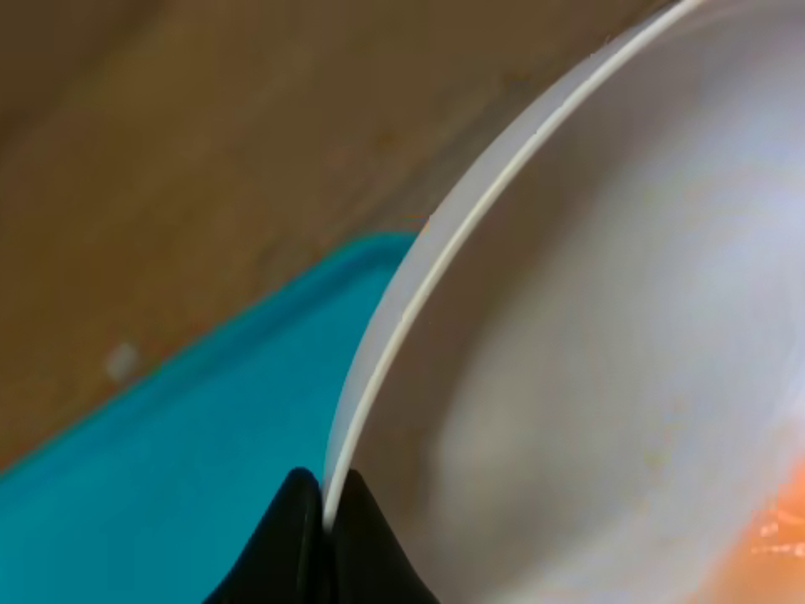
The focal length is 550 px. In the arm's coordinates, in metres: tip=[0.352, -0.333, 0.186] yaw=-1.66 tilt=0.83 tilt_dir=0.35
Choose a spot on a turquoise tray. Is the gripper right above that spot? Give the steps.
Turquoise tray: at (156, 453)
Going straight down, the gripper lands at: (484, 472)
Gap right in the picture: about -0.202 m
Gap up in the picture: about 0.006 m
Picture right, in the arm's axes = (cos(yaw), sin(yaw)) = (cos(-1.66), sin(-1.66)) = (-0.089, -0.996)
Picture up, in the arm's axes = (-sin(yaw), cos(yaw)) = (0.996, -0.089)
Move = gap right * picture right + gap up * picture up = -0.202 * (-0.089, -0.996) + 0.006 * (0.996, -0.089) = (0.024, 0.201) m
Goal = tip + move = (0.352, -0.333) + (0.024, 0.201) = (0.376, -0.132) m
Distance to move = sqrt(0.024^2 + 0.201^2) = 0.202 m
Lined up (within 0.02 m)? 0.202 >= 0.02, so no
